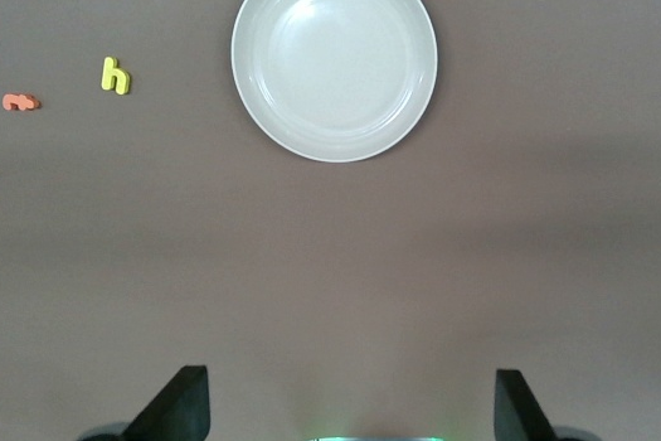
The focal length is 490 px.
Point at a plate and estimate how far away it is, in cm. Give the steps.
Position in the image: (336, 54)
Opposite edges: (232, 56), (436, 56)
Apparent span = 436 − 232 = 204 px
Physical span ≈ 19.7 cm
Depth = focal length × physical span ÷ apparent span = 490 × 19.7 ÷ 204 = 47.3 cm
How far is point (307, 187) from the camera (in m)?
0.539
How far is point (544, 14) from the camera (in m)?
0.481
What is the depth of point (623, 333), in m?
0.609
